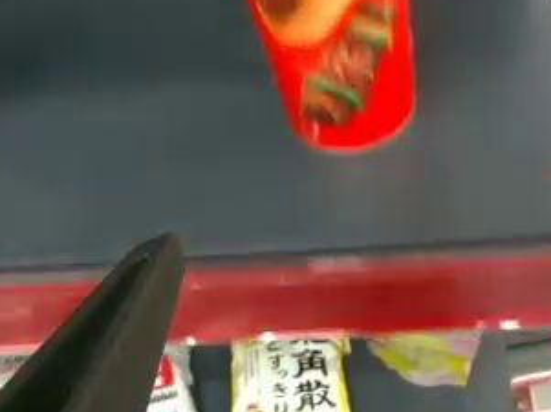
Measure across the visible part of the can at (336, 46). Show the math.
Real span ≈ 6.6 cm
Endpoints: (267, 49), (413, 43)
Span in the image = sqrt((413 - 267)^2 + (49 - 43)^2) = 146 px
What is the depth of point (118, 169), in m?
0.314
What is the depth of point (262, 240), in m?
0.281
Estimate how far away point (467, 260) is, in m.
0.272
